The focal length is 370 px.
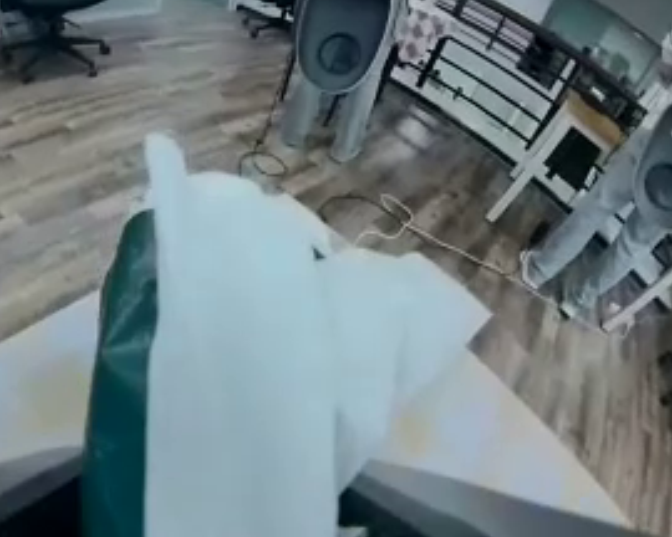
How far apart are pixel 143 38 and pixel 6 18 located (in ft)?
3.04

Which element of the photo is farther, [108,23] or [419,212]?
[108,23]

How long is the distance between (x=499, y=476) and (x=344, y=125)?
5.646 ft

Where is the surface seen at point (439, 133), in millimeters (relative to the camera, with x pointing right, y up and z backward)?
(753, 943, -2673)

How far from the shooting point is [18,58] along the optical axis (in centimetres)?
150.4

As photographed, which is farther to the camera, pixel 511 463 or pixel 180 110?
pixel 180 110

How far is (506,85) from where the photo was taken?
3.09 metres

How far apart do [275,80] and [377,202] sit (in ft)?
3.90

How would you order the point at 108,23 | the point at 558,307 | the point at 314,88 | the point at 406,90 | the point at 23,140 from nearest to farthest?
the point at 23,140 < the point at 314,88 < the point at 558,307 < the point at 108,23 < the point at 406,90

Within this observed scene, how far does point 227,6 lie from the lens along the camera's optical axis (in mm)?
3182

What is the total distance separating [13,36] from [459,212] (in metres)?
2.83

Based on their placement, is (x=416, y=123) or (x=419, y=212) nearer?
(x=419, y=212)

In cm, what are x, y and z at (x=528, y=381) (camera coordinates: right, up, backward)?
(74.4, -41.5, -141.2)

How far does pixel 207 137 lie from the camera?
1588mm

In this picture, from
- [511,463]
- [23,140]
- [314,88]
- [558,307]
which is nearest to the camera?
[511,463]

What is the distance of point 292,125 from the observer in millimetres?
1726

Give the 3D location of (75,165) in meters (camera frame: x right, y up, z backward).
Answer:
(-0.957, 0.408, -1.169)

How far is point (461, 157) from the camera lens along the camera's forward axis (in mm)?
2520

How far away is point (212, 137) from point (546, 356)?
171.9 centimetres

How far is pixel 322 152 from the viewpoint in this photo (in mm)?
1854

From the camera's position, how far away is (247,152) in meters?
1.62

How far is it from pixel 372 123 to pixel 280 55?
982 millimetres

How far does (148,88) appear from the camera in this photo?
171.0 centimetres
